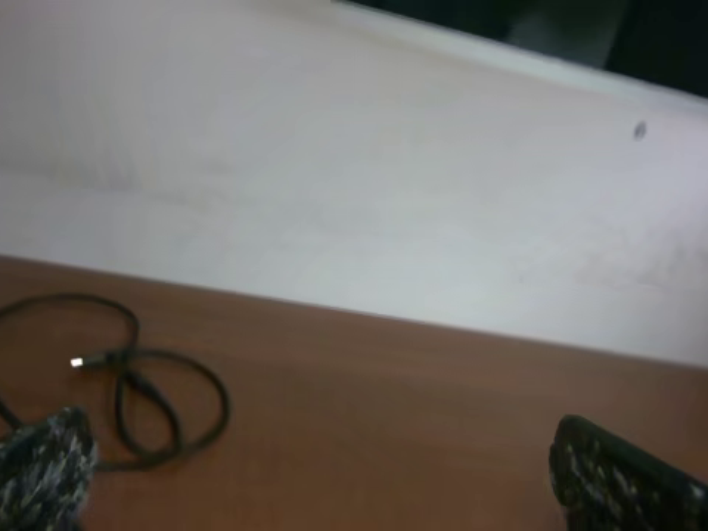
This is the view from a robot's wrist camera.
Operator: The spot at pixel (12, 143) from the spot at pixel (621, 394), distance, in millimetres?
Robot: 852 millimetres
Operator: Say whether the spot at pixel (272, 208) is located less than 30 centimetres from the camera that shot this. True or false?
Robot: false
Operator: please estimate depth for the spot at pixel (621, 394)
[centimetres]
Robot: 67.5 centimetres
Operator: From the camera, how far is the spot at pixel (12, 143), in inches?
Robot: 21.6 inches
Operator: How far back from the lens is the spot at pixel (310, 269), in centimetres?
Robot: 66.7 centimetres
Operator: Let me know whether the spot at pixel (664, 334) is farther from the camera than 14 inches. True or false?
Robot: true
